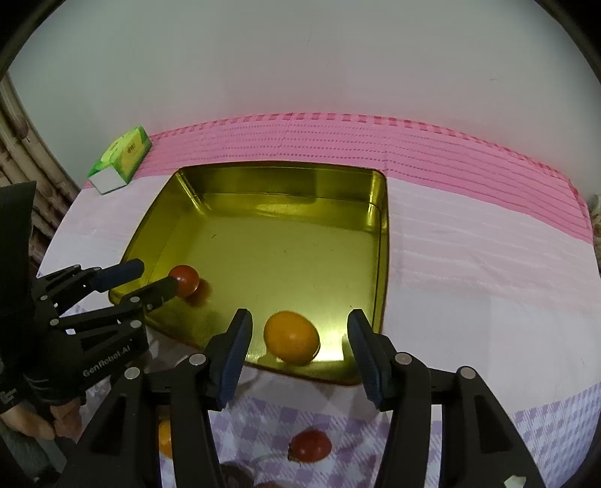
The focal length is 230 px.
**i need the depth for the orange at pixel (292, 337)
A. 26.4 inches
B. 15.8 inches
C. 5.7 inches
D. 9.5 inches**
C. 5.7 inches

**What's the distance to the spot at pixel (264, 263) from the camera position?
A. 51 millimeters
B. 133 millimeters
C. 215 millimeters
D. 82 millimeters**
C. 215 millimeters

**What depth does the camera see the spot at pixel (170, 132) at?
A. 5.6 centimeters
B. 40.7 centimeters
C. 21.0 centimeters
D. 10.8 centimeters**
B. 40.7 centimeters

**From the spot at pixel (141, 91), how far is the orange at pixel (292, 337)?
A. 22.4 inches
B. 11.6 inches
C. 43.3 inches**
A. 22.4 inches

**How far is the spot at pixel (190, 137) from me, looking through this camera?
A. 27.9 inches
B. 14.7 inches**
B. 14.7 inches

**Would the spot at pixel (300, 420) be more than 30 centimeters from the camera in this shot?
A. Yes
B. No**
B. No

